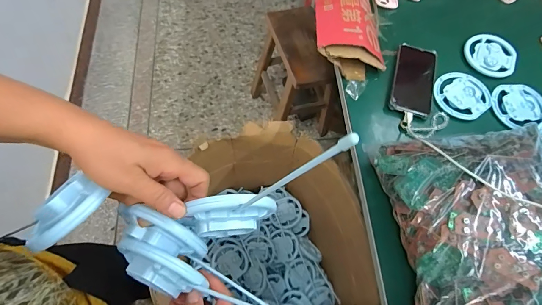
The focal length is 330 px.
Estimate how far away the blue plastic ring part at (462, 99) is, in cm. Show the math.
Opposite edges: (433, 96), (490, 96)
True size ≈ 11.1 cm
Size in the image = 490 − 433 = 57 px
Depth = focal length × true size / size in the image = 330 × 11.1 / 57 = 64.3 cm
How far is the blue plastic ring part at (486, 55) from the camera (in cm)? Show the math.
Opposite edges: (463, 55), (517, 55)
True size ≈ 11.2 cm
Size in the image = 517 − 463 = 54 px
Depth = focal length × true size / size in the image = 330 × 11.2 / 54 = 68.4 cm
